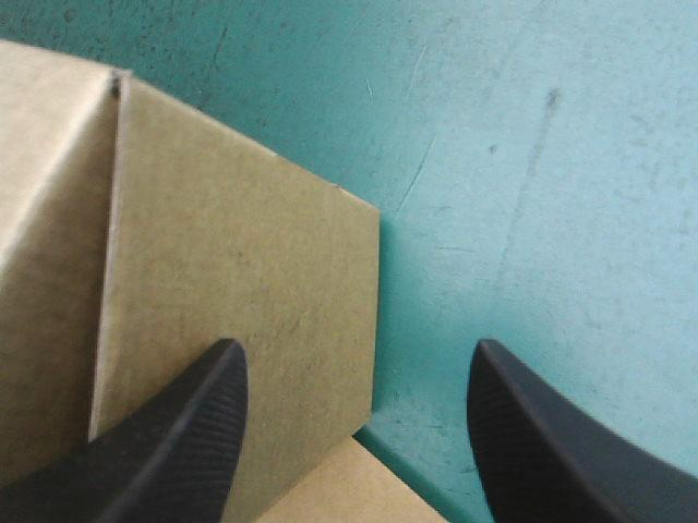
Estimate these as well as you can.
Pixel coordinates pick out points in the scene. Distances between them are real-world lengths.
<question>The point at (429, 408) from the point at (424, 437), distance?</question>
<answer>1.4 cm</answer>
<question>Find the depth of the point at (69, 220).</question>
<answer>8.6 cm</answer>
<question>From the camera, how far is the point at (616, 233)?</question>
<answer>25.5 cm</answer>
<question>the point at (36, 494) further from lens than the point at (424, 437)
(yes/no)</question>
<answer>no</answer>
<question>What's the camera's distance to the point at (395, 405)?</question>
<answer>26.8 cm</answer>
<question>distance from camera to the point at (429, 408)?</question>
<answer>26.4 cm</answer>
